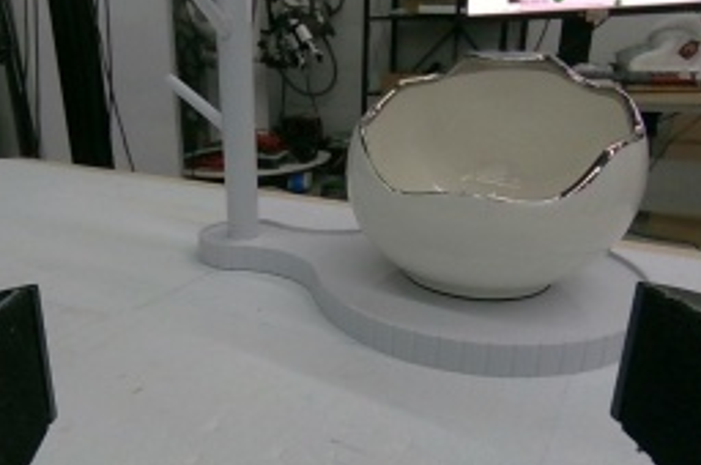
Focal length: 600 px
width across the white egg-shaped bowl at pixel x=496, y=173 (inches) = 5
